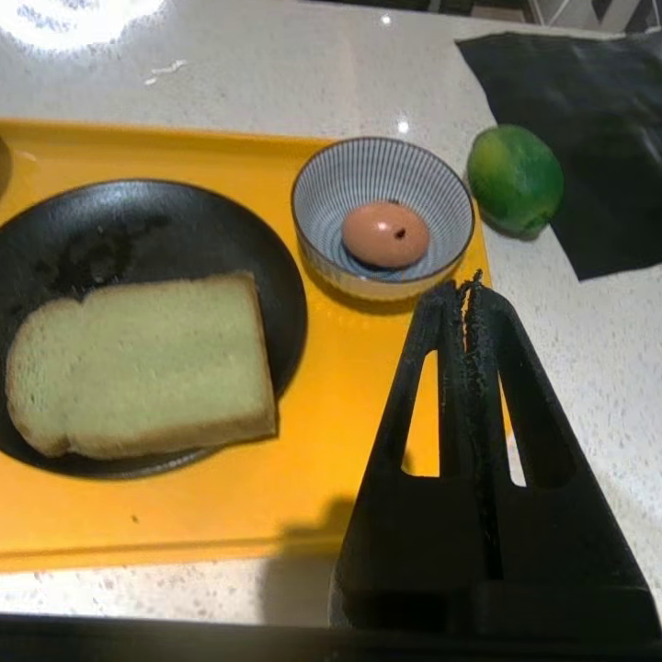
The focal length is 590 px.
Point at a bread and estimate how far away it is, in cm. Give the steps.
Location: (138, 375)
Edges: (6, 385), (265, 353)
Size in the image = √((265 - 6)² + (385 - 353)²) = 261 px
True size ≈ 13.5 cm
Distance = focal length × true size / size in the image = 590 × 13.5 / 261 = 30.5 cm
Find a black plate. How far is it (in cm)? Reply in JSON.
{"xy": [130, 231], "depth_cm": 38.8}
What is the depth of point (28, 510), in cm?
30.5
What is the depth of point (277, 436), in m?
0.35
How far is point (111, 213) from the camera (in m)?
0.39
